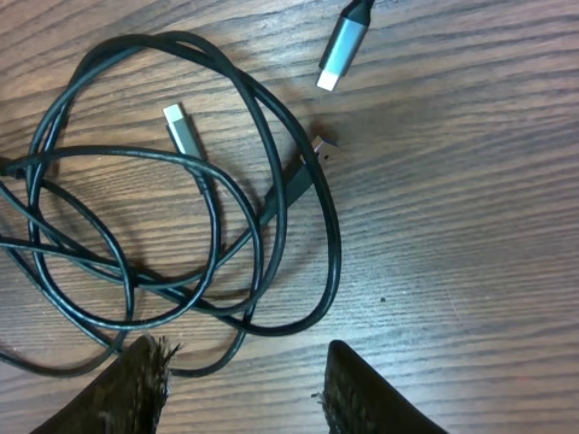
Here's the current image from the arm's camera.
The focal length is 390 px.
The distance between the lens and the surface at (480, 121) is 0.161 meters.
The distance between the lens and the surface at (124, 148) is 0.179 meters.
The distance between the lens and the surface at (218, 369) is 0.225 meters.
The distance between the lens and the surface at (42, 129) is 0.178 meters.
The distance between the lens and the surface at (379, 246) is 0.187 meters.
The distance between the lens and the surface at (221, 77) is 0.167 meters.
